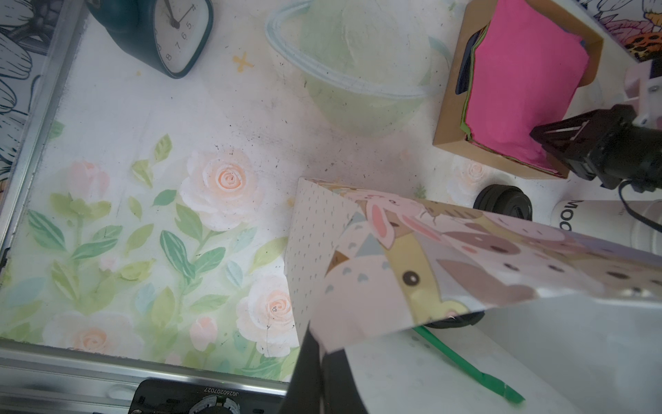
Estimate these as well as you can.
Would you say point (508,118) or point (238,63) is farther from the camera?
point (508,118)
Would you say point (591,88) or point (152,224) is farther from the camera?
point (591,88)
Would you say point (573,141) or point (182,126) is farther from the camera?
point (573,141)
If I'm looking through this camera, how far away is point (120,250)?
about 10 in
What's the 3D distance point (508,118) to point (152,224)?
about 19 in
How far is point (573,141) to point (182,126)?
about 20 in
